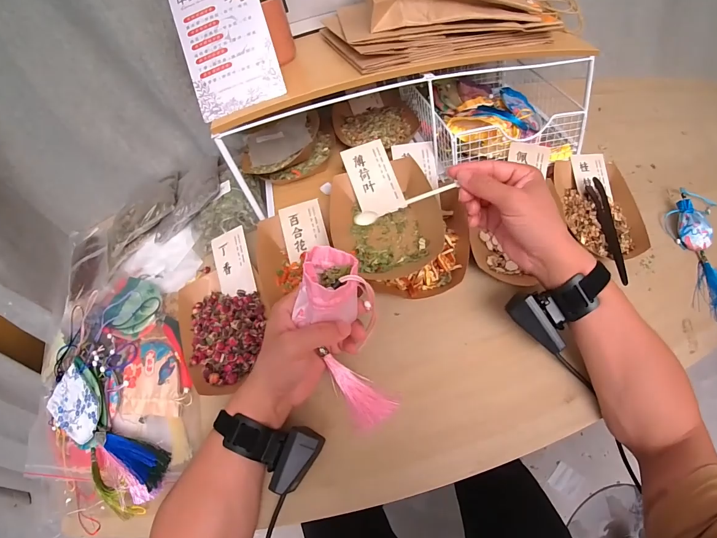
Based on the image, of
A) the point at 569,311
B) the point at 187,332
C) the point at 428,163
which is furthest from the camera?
the point at 428,163

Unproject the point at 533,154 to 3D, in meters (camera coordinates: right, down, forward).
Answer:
(0.226, -0.154, 0.440)

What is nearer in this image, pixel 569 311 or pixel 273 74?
pixel 569 311

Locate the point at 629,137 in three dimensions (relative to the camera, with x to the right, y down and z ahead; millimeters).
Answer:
(485, -253, 522)

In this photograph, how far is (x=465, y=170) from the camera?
330 millimetres

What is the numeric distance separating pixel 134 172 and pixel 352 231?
1.447ft

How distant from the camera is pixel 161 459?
0.342 m

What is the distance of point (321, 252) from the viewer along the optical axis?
35.1cm

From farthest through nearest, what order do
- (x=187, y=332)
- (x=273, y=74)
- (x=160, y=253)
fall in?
(x=160, y=253) → (x=187, y=332) → (x=273, y=74)

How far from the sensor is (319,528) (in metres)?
0.494

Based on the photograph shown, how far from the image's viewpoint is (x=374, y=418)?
0.357 meters

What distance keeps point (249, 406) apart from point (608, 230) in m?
0.452

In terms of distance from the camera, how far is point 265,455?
314mm

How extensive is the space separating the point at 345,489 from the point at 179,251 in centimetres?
40.6

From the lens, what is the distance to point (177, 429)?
1.219 ft

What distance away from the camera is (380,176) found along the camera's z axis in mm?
467

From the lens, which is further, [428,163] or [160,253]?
[160,253]

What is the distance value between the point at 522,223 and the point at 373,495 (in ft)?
0.963

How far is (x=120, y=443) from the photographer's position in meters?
0.333

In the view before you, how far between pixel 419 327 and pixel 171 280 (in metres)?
0.353

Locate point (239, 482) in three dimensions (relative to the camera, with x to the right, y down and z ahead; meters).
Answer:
(-0.109, 0.190, 0.289)

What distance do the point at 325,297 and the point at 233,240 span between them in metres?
0.214
